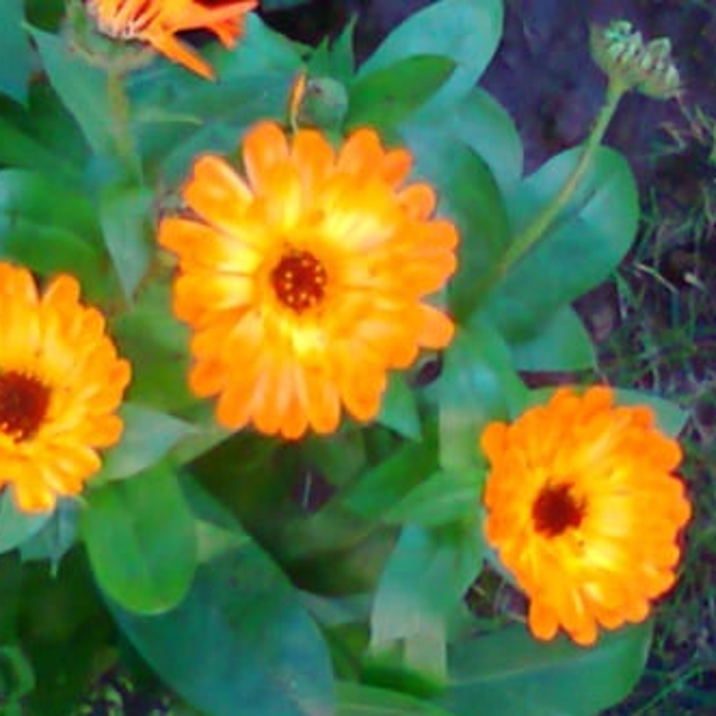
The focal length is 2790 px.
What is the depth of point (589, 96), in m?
0.786
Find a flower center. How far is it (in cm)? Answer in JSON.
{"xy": [11, 403], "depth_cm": 52.9}
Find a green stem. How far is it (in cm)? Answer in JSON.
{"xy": [561, 195], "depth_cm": 56.6}
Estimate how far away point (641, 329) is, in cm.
78.6
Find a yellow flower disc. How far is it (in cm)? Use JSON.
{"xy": [306, 277], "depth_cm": 53.6}
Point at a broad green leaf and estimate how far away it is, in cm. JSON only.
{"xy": [565, 239], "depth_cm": 62.6}
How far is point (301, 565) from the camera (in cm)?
64.0
